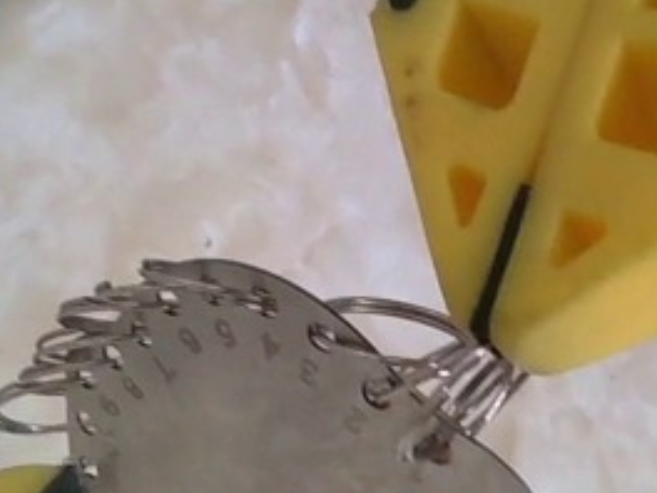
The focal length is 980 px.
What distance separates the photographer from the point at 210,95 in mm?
299

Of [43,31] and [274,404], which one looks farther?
[43,31]

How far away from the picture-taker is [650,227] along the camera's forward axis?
89mm

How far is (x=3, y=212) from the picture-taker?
25.3 cm

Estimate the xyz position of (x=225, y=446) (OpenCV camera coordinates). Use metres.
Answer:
(-0.013, 0.026, 0.132)

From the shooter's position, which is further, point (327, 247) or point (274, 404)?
point (327, 247)

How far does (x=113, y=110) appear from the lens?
281mm

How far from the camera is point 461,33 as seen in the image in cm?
10.4

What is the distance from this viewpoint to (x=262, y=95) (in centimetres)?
30.9

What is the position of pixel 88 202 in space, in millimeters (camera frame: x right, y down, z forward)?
(-64, -12, 266)

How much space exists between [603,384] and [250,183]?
13.5 cm

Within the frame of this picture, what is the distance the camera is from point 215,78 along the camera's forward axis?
0.995 ft

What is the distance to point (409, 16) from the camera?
0.344 feet

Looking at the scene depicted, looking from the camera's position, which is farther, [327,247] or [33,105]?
[327,247]
